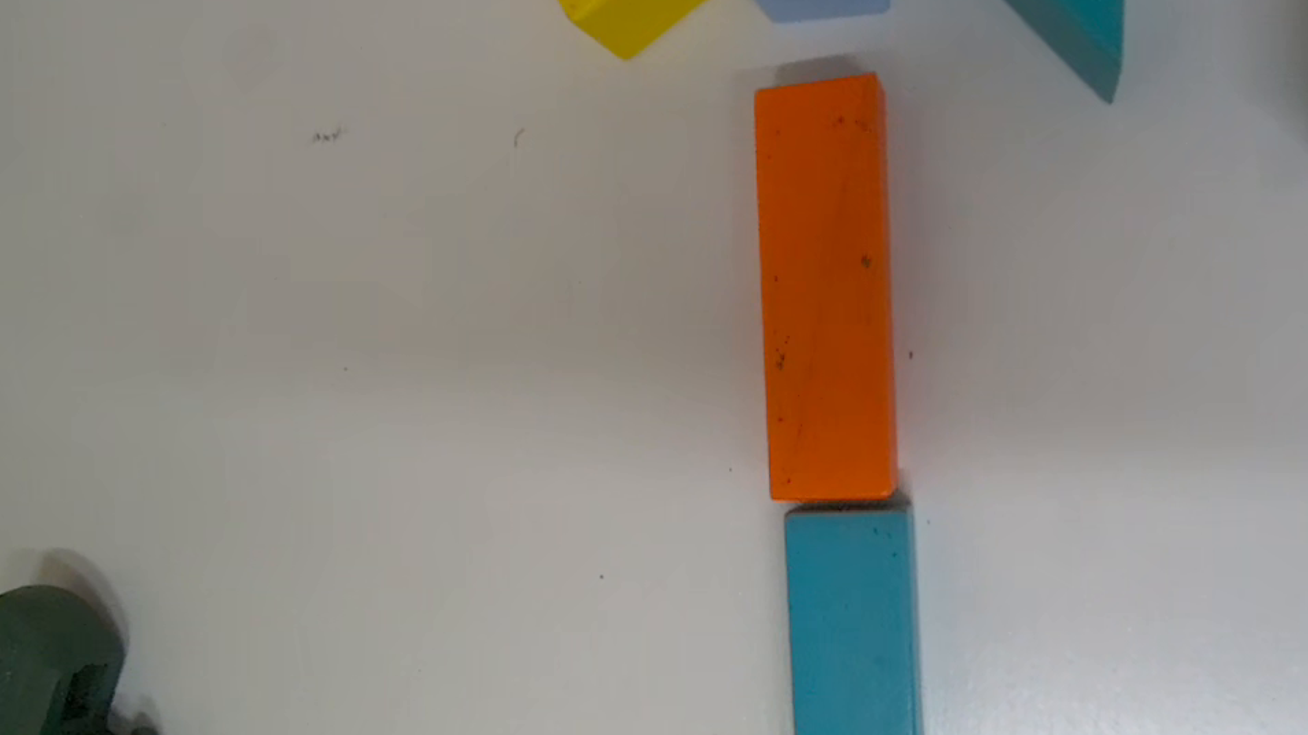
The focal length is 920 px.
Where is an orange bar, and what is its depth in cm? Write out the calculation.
Pixel: (823, 225)
Edges: (763, 292), (889, 287)
Size in pixels = √((889 − 763)² + (292 − 287)²) = 126 px
True size ≈ 2.9 cm
Depth = focal length × true size ÷ size in pixels = 920 × 2.9 ÷ 126 = 21.2 cm
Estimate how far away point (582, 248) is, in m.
0.241
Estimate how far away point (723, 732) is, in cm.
23.8
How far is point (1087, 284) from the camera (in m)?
0.205
